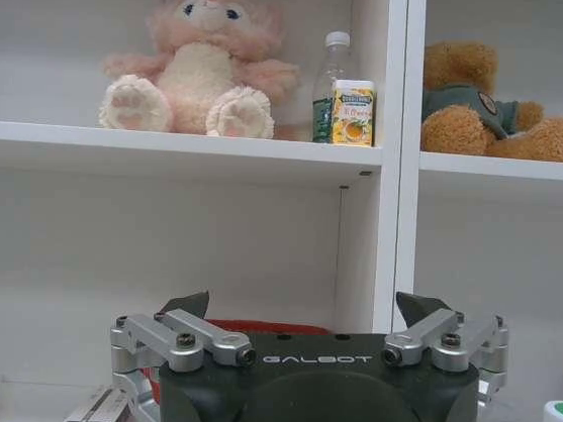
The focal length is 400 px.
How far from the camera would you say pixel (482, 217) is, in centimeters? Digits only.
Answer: 63.1
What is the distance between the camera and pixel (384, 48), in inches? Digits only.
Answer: 16.0
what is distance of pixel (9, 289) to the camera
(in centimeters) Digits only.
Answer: 60.3
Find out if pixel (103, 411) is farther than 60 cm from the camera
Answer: No
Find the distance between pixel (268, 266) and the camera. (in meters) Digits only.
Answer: 0.618
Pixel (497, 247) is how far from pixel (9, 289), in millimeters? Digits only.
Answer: 768
